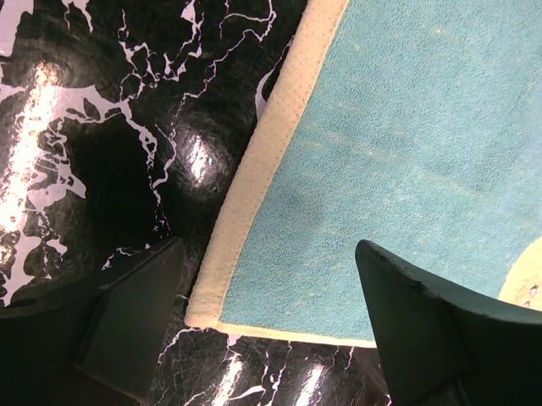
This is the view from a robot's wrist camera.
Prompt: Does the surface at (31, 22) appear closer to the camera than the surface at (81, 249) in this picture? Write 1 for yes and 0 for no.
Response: 1

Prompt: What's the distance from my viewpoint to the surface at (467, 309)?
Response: The surface at (467, 309) sits about 7.3 centimetres away.

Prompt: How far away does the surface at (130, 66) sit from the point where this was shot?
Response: Approximately 12.4 centimetres.

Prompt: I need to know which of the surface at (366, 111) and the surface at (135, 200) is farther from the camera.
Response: My answer is the surface at (366, 111).

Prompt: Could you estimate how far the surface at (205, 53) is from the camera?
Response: The surface at (205, 53) sits about 13.2 centimetres away.

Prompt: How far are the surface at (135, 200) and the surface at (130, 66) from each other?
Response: They're about 5.3 centimetres apart.

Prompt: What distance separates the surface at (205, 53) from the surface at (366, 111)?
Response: Roughly 8.5 centimetres.

